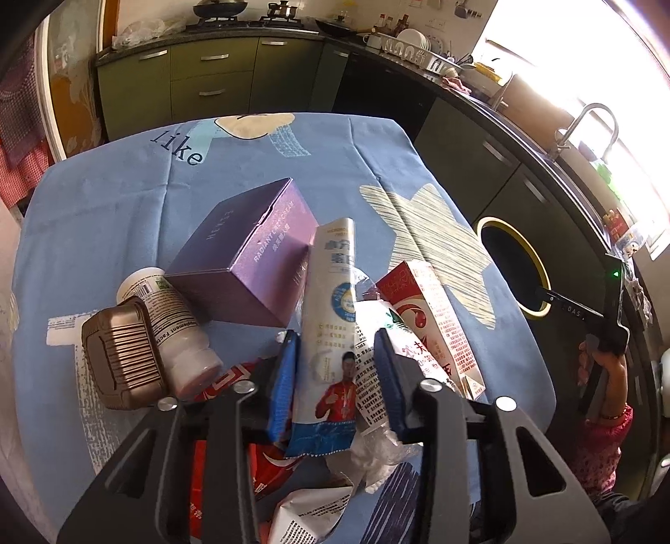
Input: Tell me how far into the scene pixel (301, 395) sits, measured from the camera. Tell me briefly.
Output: Roughly 10.2cm.
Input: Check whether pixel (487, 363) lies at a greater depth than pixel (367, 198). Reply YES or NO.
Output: NO
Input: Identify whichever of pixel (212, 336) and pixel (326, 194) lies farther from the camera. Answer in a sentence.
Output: That would be pixel (326, 194).
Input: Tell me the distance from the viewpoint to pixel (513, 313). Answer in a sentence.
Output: I'd estimate 26.7cm.
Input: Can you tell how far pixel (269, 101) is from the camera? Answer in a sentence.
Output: It's roughly 125.7cm from the lens.
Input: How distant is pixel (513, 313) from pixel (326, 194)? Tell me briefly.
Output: About 27.6cm.
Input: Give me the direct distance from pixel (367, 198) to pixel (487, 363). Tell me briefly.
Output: Close to 23.2cm.
